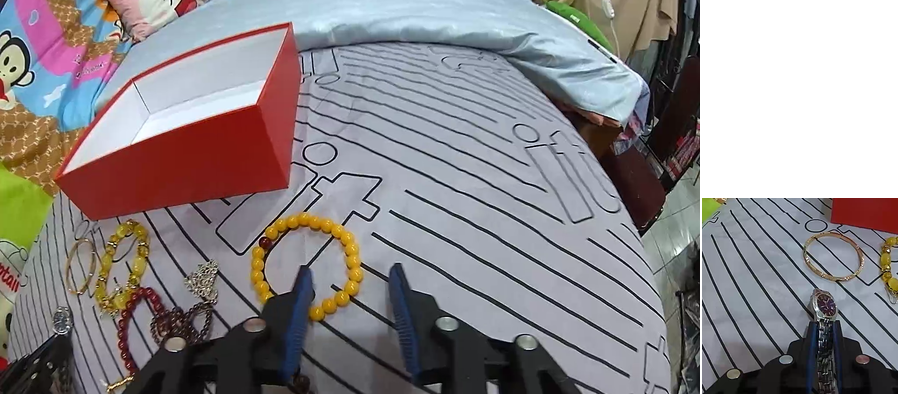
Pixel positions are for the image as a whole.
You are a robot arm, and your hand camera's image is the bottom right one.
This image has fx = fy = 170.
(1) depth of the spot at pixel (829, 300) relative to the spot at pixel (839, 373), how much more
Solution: Estimated 6.1 cm.
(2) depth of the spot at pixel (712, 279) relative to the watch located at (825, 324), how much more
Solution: Estimated 3.7 cm.
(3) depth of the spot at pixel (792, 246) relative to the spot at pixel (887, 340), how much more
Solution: Estimated 4.9 cm.
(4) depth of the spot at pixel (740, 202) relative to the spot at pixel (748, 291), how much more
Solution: Estimated 6.8 cm.
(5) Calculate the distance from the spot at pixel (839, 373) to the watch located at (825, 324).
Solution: It comes to 5.0 cm.
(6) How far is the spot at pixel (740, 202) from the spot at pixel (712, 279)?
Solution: It comes to 13.5 cm.
